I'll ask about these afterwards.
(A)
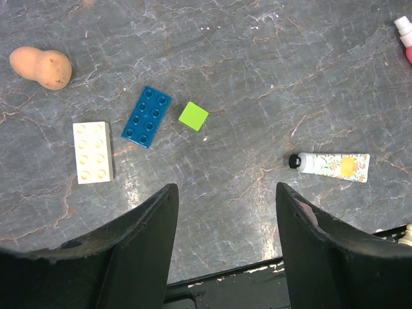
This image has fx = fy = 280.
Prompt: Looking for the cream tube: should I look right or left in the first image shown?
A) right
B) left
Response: A

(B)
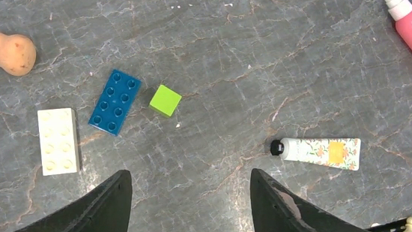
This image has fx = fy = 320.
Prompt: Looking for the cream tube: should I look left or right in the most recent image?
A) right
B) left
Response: A

